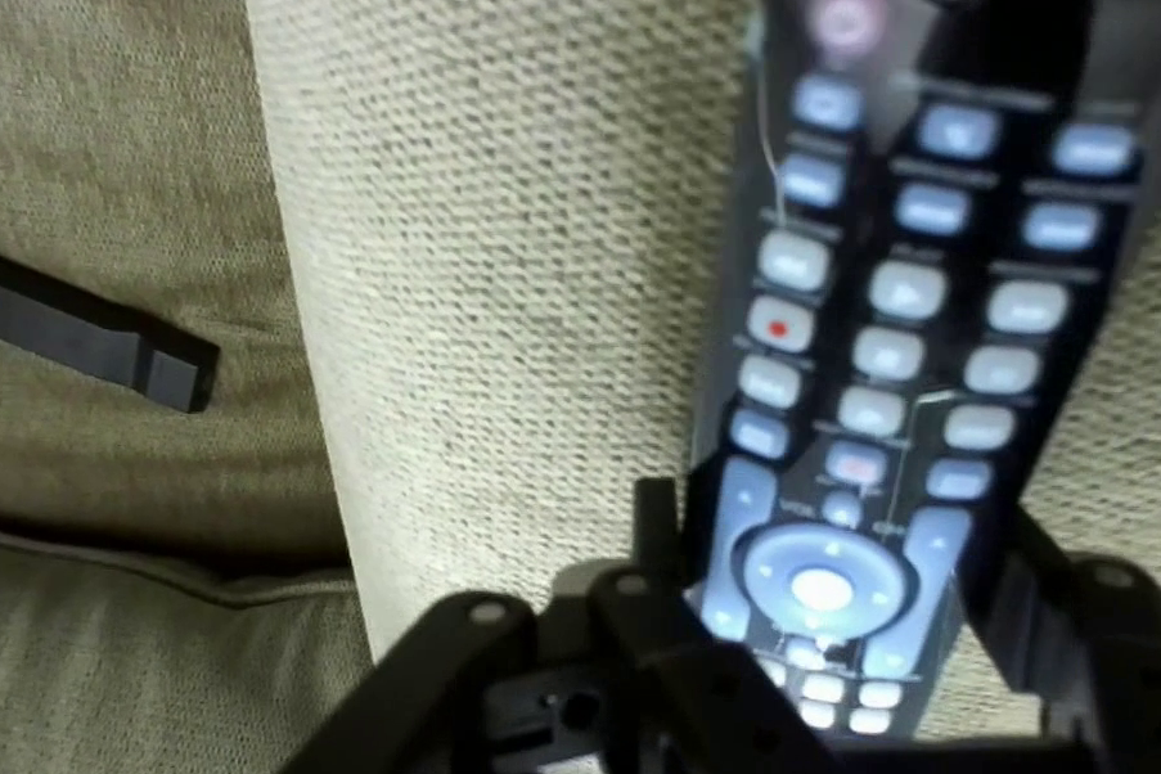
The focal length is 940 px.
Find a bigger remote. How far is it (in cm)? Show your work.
Position in the image: (886, 352)
Opposite edges: (731, 189), (1085, 355)
Apparent size = √((1085 - 731)² + (355 - 189)²) = 391 px
Real size ≈ 4.9 cm
Distance = focal length × real size / apparent size = 940 × 4.9 / 391 = 11.8 cm
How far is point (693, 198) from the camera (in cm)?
14.7
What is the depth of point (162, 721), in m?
0.501
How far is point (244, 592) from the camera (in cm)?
55.7
